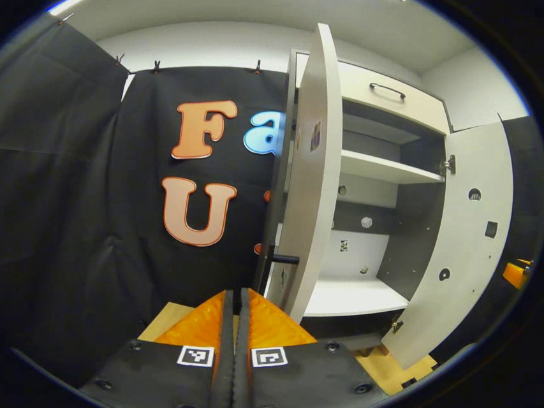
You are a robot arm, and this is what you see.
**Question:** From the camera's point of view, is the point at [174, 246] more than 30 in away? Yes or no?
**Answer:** no

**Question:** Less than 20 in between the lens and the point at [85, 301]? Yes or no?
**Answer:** yes

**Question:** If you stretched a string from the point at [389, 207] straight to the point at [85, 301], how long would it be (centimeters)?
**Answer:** 57.4 cm

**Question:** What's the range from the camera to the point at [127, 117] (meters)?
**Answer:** 0.276 m

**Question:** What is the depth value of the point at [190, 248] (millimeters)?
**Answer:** 327 mm

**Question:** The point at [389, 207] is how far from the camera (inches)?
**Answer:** 11.7 in

